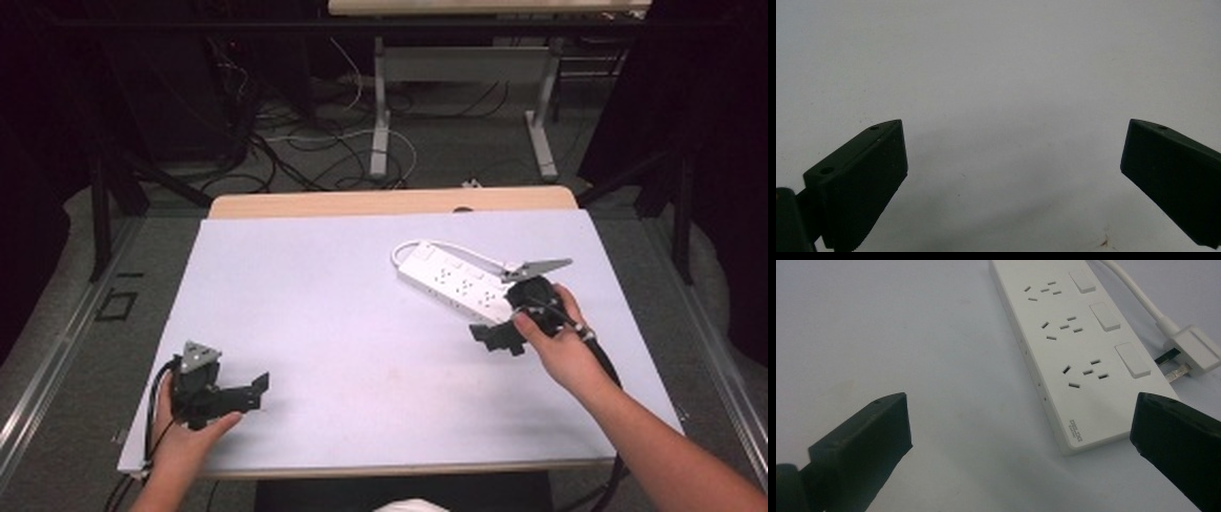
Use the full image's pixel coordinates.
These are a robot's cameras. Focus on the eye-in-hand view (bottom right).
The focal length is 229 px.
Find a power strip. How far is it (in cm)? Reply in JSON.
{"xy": [1070, 349], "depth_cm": 17.7}
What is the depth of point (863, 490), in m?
0.07
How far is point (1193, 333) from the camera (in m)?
0.17
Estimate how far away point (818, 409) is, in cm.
19.4
